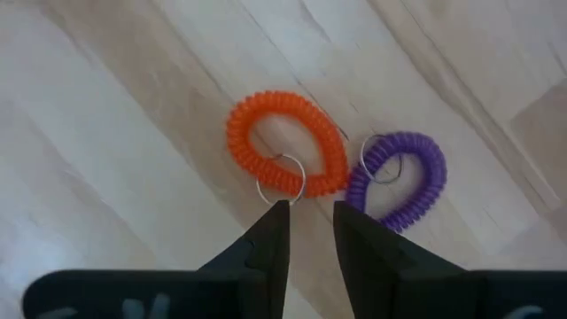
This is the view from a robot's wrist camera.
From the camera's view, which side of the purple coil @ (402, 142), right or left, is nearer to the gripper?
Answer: left
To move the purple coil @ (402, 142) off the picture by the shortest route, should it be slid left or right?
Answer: right
